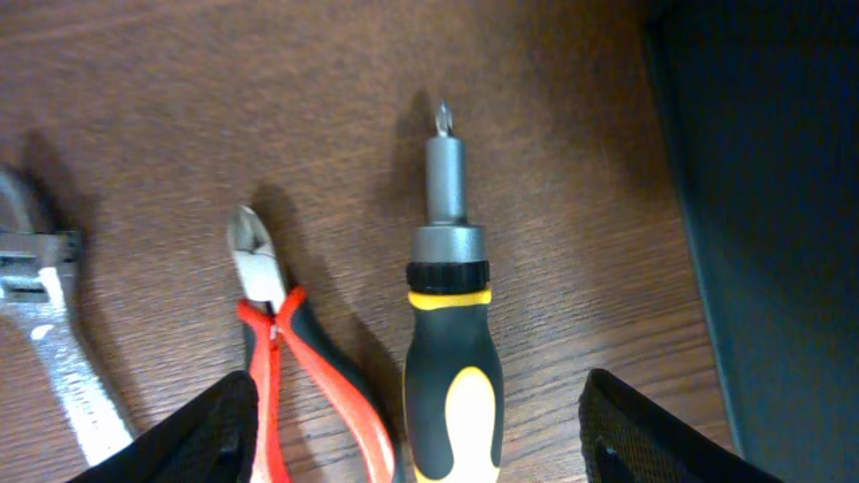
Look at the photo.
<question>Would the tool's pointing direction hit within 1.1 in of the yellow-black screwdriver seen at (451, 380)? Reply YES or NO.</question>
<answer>YES</answer>
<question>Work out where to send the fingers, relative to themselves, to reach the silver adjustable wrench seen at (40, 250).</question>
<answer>4.6 in left; 0.5 in up; 1.7 in forward</answer>
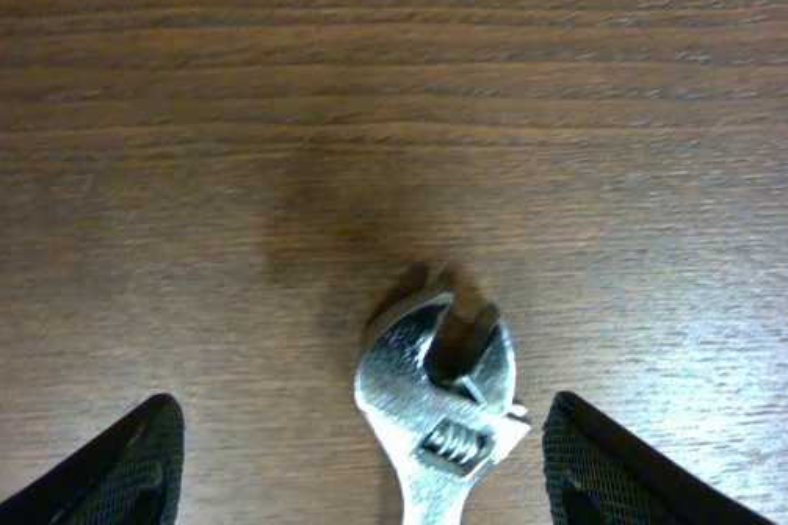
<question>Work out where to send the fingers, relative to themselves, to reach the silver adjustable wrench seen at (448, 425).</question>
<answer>0.7 in right; 0.7 in down; 0.7 in forward</answer>
